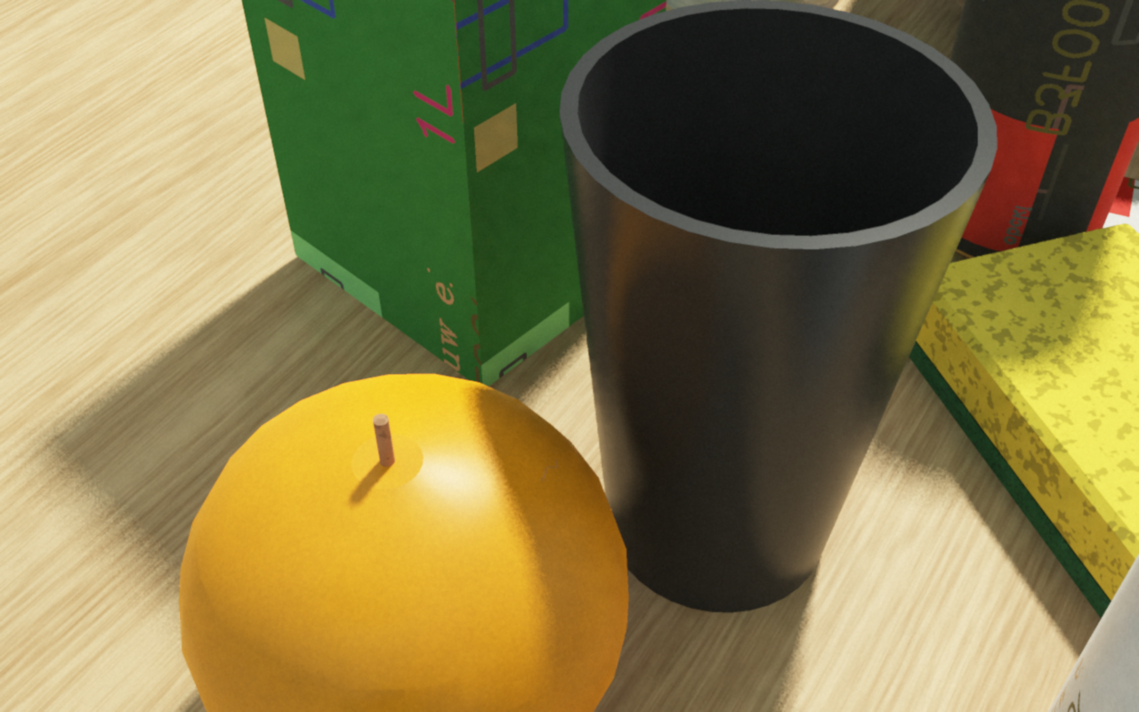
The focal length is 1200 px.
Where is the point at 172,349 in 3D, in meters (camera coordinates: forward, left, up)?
(0.321, 0.106, 0.002)

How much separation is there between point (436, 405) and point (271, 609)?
4.4cm

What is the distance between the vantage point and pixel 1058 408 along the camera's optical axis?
27.2 cm

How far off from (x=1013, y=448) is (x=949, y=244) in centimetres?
10.5

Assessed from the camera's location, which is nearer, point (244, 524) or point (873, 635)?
point (244, 524)

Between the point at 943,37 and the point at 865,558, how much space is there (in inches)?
9.23

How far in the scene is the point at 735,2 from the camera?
22.5cm

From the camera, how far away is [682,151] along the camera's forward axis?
241 mm

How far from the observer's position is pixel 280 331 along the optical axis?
12.82 inches

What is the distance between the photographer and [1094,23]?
0.28m

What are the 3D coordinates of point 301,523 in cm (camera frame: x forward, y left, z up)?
(19.1, 4.3, -2.7)

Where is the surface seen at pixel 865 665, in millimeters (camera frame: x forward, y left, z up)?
(255, -63, -65)

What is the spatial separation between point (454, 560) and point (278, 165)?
0.557 feet

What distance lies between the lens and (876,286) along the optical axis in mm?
185

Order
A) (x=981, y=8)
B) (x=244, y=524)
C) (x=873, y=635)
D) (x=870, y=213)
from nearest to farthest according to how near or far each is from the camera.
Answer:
(x=244, y=524) < (x=870, y=213) < (x=873, y=635) < (x=981, y=8)

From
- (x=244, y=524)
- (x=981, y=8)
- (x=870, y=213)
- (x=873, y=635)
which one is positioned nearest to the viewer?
(x=244, y=524)

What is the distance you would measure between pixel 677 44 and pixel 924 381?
0.13 metres

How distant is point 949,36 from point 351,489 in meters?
0.32

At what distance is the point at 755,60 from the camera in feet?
0.76

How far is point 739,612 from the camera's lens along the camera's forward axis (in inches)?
10.39

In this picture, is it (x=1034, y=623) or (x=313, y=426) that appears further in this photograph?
(x=1034, y=623)

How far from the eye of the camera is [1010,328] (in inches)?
11.42
